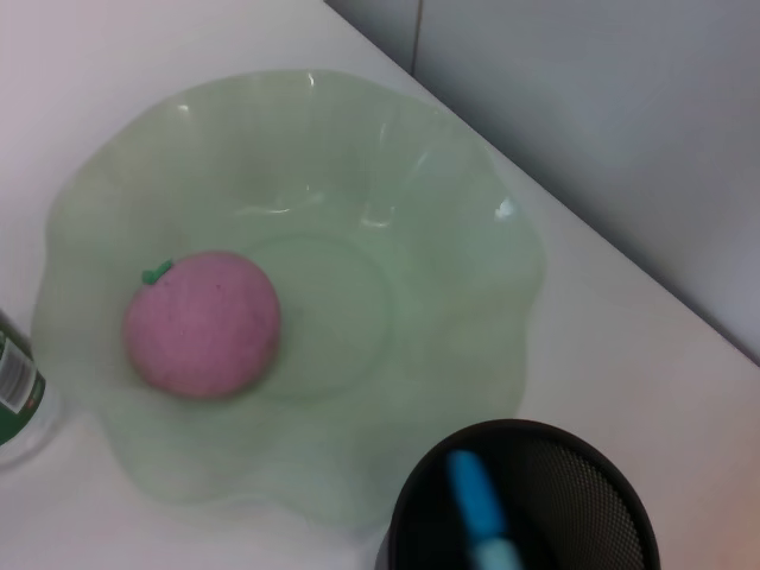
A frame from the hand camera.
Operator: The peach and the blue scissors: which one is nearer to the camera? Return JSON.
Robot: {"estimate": "blue scissors"}
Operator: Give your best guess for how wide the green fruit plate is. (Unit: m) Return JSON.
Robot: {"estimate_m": 0.215}
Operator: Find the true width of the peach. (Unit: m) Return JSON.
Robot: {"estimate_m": 0.065}
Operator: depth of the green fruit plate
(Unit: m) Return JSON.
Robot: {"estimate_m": 0.362}
